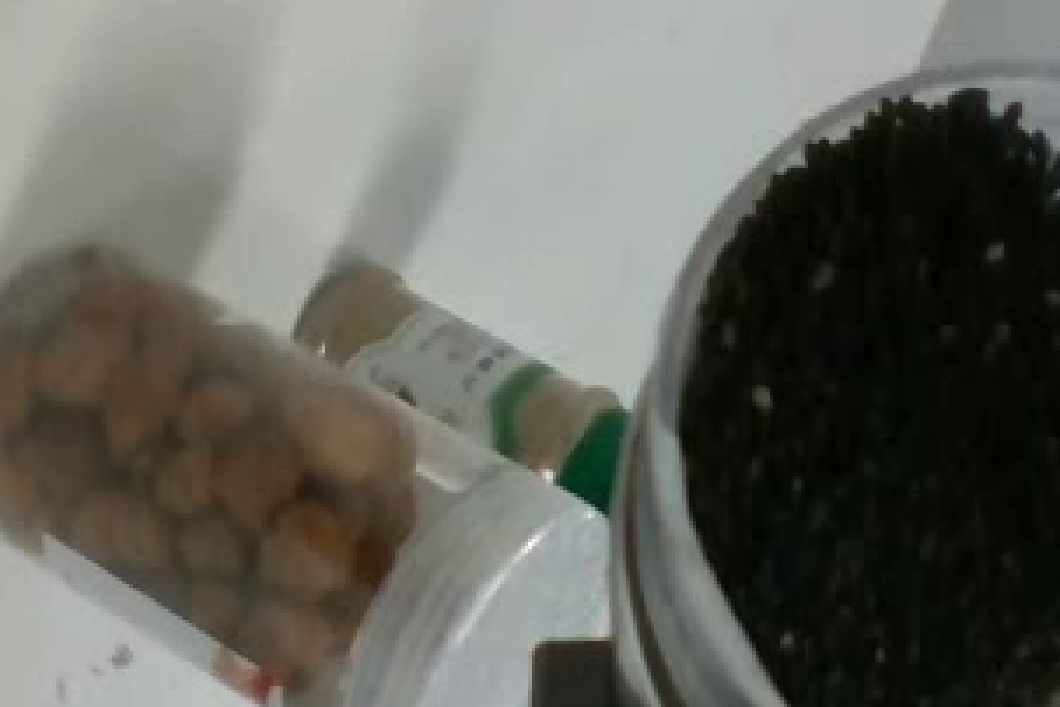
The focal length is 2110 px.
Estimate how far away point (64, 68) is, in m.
0.395
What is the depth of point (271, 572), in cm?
38.4
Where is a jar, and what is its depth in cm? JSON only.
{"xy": [309, 537], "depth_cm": 38.2}
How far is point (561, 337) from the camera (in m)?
0.640
